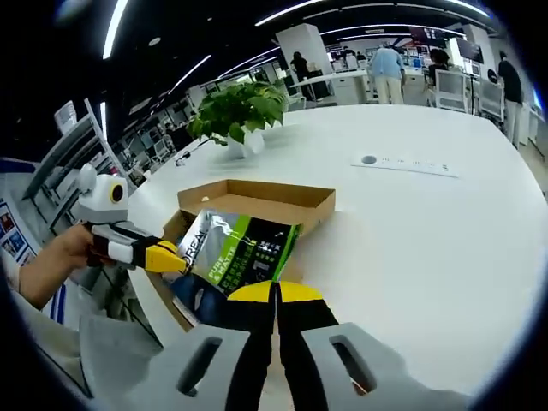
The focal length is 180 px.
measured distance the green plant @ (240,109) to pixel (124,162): 6.1 m
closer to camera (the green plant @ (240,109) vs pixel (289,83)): the green plant @ (240,109)
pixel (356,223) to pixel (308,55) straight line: 5.6 m
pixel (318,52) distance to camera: 3.7 m
